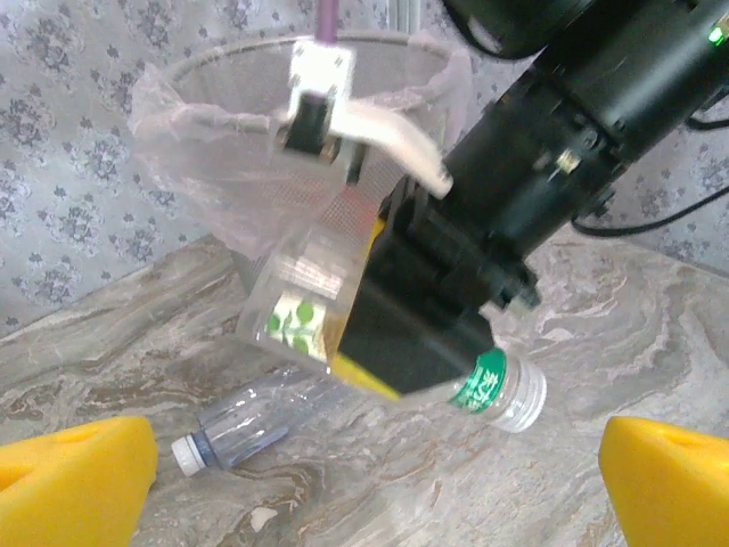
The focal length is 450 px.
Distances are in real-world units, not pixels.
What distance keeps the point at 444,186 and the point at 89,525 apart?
147 mm

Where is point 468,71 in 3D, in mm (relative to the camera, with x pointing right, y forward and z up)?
(82, 372, 170)

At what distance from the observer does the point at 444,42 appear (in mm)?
423

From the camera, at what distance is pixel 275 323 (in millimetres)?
202

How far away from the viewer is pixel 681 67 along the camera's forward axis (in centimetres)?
14.2

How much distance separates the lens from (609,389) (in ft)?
1.485

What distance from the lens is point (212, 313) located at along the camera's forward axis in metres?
0.563

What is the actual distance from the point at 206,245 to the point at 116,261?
0.404ft

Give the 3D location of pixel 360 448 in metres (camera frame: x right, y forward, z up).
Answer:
(-0.009, 0.416, -0.162)

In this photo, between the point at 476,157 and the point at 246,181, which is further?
the point at 246,181

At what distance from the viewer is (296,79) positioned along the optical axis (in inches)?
6.21

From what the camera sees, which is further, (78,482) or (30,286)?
(30,286)

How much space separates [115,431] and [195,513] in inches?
14.01

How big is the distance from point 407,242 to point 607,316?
1.503 ft

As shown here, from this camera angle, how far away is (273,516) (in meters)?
0.372

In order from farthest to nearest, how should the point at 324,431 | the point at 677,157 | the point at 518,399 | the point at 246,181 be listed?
the point at 677,157 → the point at 324,431 → the point at 246,181 → the point at 518,399

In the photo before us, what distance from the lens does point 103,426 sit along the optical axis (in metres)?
0.083
